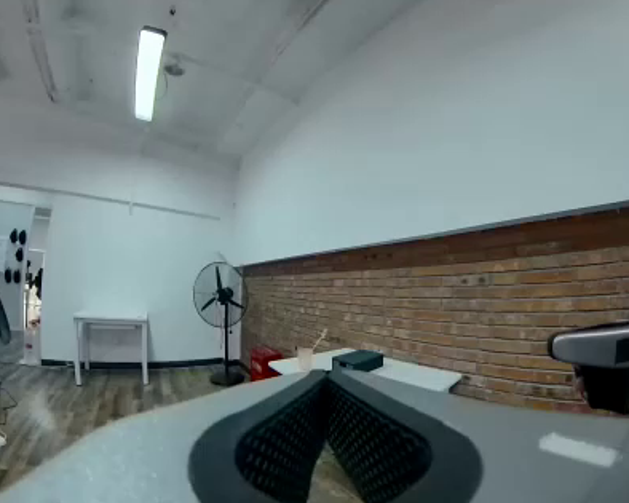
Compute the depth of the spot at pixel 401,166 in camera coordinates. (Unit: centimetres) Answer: Estimated at 124.3 cm.
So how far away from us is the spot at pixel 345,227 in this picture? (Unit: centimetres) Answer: Roughly 154.6 cm from the viewpoint.
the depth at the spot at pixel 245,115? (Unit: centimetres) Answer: The spot at pixel 245,115 sits about 258.9 cm away.
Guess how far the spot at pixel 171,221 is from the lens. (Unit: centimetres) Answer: The spot at pixel 171,221 sits about 299.0 cm away.
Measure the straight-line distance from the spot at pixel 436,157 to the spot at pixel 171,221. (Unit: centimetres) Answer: The distance is about 317.7 cm.
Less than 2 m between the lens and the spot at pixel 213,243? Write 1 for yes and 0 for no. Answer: 0
